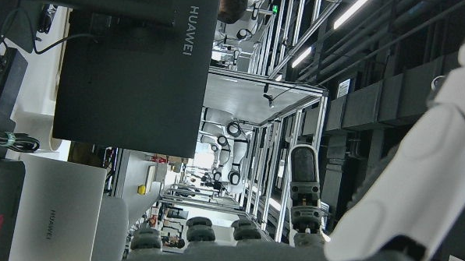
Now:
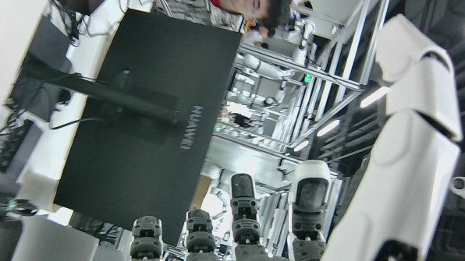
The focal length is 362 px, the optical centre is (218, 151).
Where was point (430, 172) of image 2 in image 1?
moved
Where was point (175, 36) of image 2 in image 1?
out of view
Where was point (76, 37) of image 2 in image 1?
out of view
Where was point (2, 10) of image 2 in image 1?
out of view
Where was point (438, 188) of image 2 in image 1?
moved
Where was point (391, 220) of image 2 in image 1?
on the gripper
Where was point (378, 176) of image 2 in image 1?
on the gripper
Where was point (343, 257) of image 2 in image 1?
on the gripper
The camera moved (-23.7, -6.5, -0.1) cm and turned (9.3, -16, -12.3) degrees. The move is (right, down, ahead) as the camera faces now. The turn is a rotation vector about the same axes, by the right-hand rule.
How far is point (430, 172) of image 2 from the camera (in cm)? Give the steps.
Match in image 1: it moved, so can't triangulate
Estimated depth ≈ 7.3 cm
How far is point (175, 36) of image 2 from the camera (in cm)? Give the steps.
Match in image 1: out of view, so can't triangulate
Estimated depth ≈ 79.2 cm
